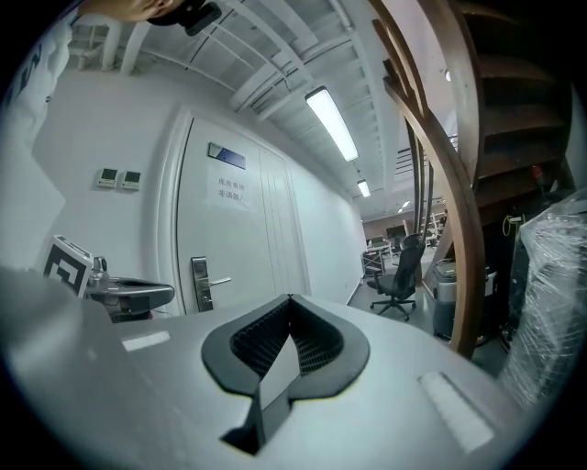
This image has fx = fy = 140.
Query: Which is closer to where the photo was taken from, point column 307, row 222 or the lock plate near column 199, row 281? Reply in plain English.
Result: Between point column 307, row 222 and the lock plate near column 199, row 281, the one closer to the camera is the lock plate near column 199, row 281.
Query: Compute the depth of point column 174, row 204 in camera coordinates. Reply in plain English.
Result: Measured from the camera, point column 174, row 204 is 19.6 inches away.
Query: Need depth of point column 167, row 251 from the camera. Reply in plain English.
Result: From the lens, point column 167, row 251 is about 17.4 inches away.
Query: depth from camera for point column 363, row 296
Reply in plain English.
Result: From the viewpoint of this photo, point column 363, row 296 is 84.3 inches away.
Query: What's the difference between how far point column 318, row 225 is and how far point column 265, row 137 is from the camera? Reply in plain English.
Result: Along the optical axis, point column 318, row 225 is offset behind point column 265, row 137 by 18.2 inches.
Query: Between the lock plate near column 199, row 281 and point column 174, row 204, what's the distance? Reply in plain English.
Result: Between the lock plate near column 199, row 281 and point column 174, row 204, the distance is 14.2 inches.
